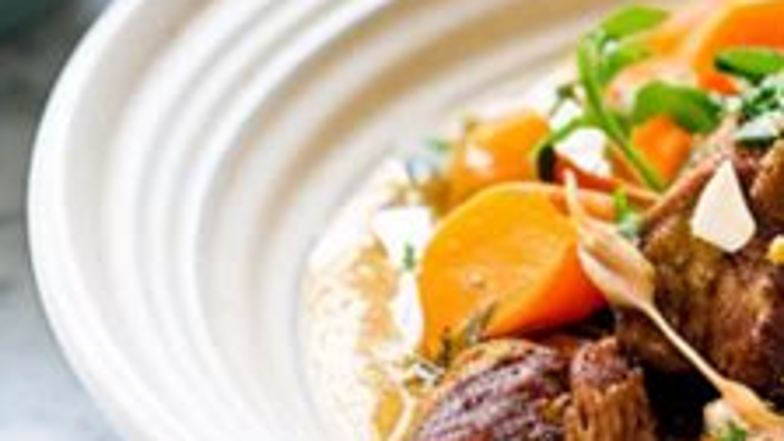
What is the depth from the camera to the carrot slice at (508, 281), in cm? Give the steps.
Opposite edges: (421, 338), (601, 295)
Actual size parallel to the image plane ≈ 3.3 cm
Size in the image = √((601 − 421)² + (338 − 295)²) = 185 px
Focal length ≈ 4890 px
Depth = focal length × actual size ÷ size in the image = 4890 × 3.3 ÷ 185 = 87.2 cm
